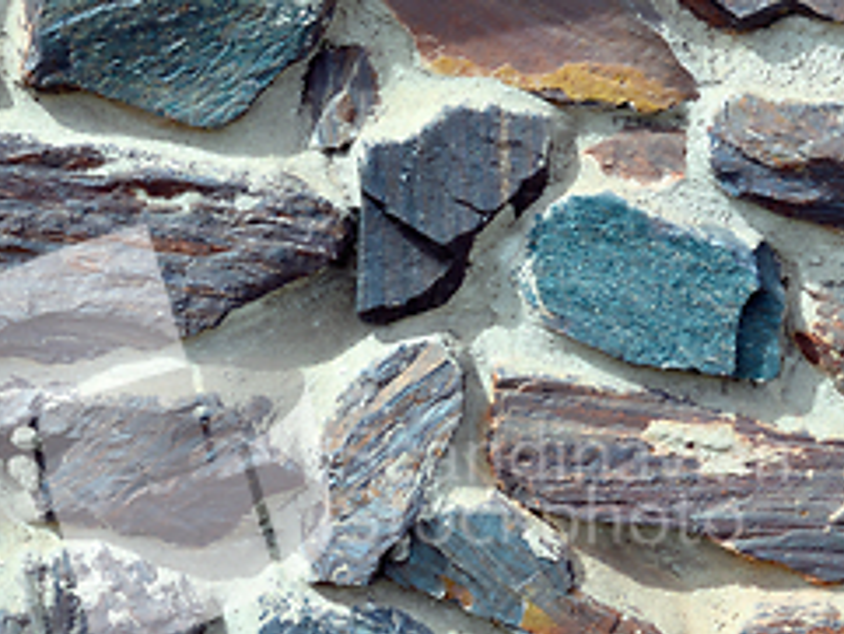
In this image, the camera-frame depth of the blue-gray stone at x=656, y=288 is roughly 102 centimeters.
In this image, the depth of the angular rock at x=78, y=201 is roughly 101 centimeters.
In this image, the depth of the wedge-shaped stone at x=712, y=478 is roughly 103 centimeters.
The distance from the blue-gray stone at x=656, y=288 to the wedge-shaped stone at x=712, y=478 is 13 centimeters.
